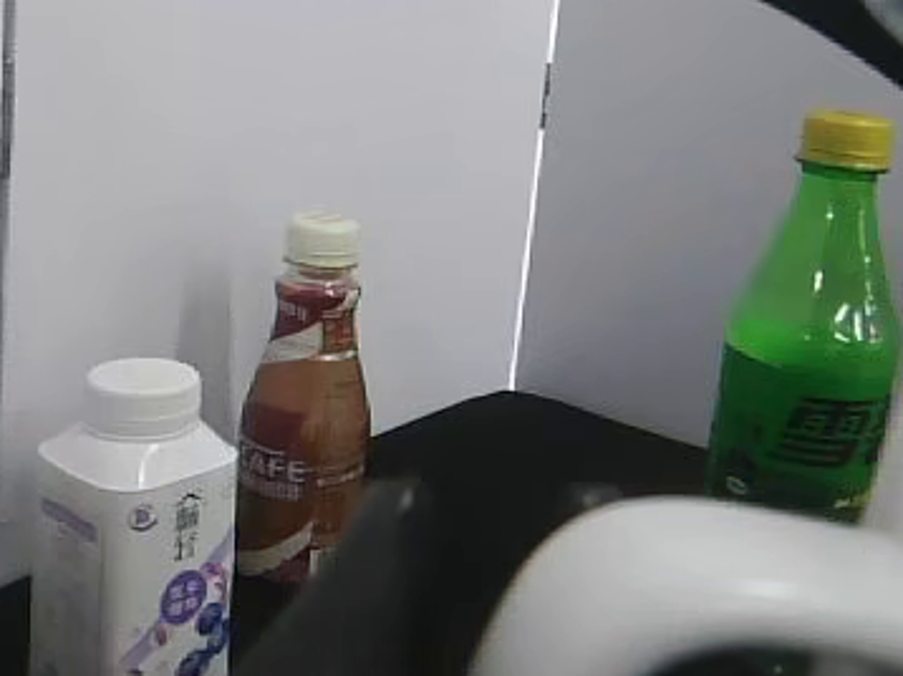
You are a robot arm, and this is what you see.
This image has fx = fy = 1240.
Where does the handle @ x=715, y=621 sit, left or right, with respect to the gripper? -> Right, as far as I can tell.
